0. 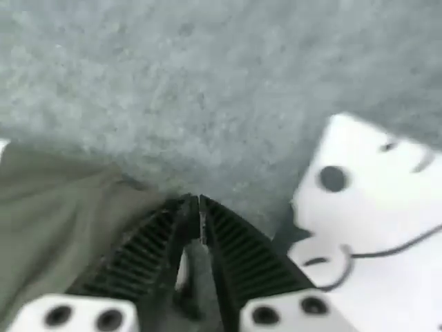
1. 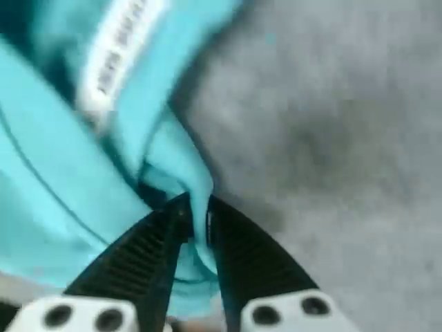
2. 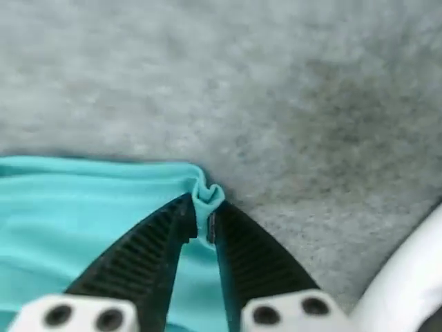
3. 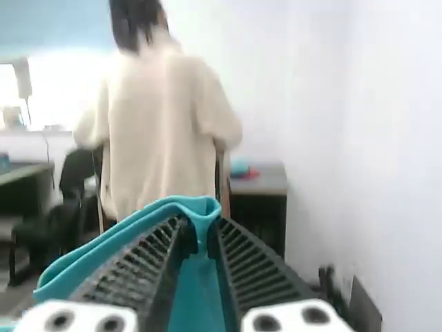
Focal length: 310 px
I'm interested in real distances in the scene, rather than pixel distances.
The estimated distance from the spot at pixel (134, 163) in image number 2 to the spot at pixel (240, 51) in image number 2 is 5 centimeters.
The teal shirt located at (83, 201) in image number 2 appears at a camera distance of 12 centimeters.
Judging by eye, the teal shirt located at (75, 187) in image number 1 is 12 centimeters from the camera.
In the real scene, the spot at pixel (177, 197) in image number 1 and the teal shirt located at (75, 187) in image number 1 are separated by 4 centimeters, point to point.
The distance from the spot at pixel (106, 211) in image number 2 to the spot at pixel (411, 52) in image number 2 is 11 centimeters.
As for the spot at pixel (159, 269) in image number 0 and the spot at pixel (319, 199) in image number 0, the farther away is the spot at pixel (319, 199) in image number 0.
